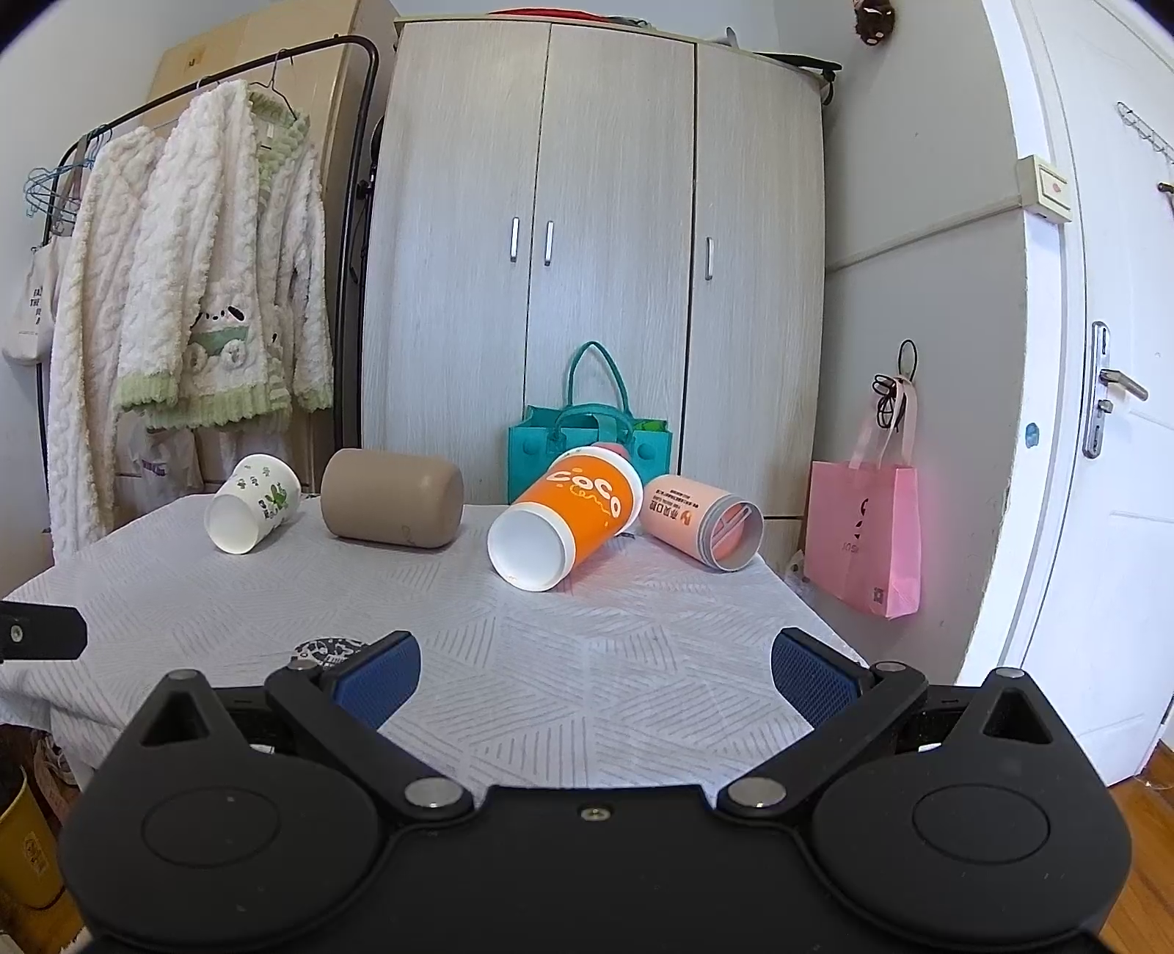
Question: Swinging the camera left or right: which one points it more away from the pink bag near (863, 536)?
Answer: left

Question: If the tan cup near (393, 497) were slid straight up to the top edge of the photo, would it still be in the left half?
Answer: yes

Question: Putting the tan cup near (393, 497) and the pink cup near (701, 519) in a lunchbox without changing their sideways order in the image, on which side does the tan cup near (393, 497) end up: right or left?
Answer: left

